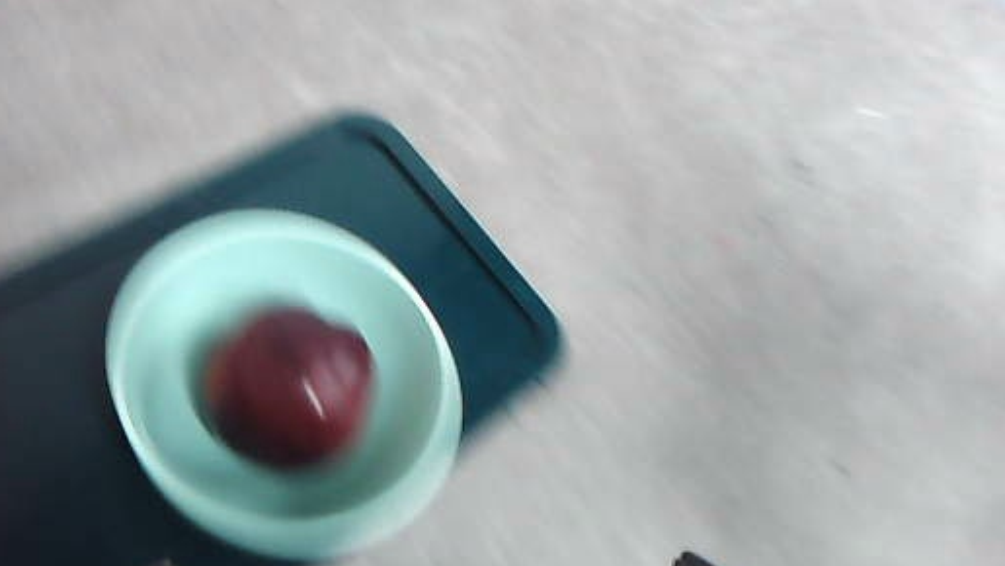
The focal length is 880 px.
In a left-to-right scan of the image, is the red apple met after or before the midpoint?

before

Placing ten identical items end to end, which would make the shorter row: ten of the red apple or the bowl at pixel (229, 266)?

the red apple

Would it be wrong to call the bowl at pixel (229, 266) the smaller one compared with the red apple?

yes

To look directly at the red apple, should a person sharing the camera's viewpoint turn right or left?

left

